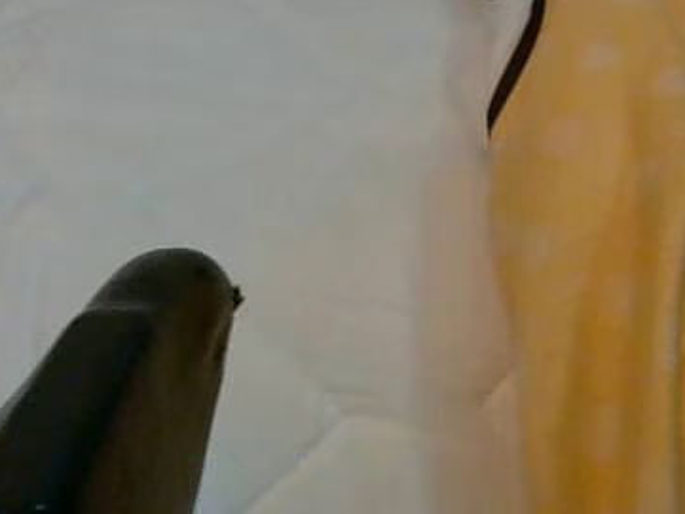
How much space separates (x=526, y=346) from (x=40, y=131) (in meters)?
0.186

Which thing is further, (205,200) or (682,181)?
(205,200)

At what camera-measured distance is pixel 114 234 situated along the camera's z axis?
9.39 inches

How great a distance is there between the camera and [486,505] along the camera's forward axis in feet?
0.591

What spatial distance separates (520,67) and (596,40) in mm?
23

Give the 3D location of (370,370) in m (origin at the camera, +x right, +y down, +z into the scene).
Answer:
(0.008, 0.030, 0.205)

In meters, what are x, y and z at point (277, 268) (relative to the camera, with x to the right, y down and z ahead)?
(-0.019, 0.004, 0.228)

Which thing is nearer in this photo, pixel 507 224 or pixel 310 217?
pixel 507 224

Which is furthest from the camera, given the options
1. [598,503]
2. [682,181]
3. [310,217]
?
[310,217]

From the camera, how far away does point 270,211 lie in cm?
24.2

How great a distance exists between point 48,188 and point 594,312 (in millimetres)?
174

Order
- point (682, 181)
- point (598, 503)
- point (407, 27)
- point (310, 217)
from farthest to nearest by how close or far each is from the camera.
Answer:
point (407, 27) > point (310, 217) > point (682, 181) > point (598, 503)

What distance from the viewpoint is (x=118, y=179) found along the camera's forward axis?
254 millimetres

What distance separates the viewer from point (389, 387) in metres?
0.201

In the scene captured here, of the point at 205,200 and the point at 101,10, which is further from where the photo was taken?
the point at 101,10

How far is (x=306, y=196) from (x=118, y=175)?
0.061 meters

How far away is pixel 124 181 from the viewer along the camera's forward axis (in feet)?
0.830

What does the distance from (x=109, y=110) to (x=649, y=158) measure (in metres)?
0.184

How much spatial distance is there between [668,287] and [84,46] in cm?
23.8

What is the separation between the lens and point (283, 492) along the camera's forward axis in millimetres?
190

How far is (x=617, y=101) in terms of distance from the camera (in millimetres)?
195

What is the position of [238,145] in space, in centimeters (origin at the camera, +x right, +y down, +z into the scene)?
(-3.5, -3.7, 26.3)

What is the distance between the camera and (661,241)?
16.8 centimetres
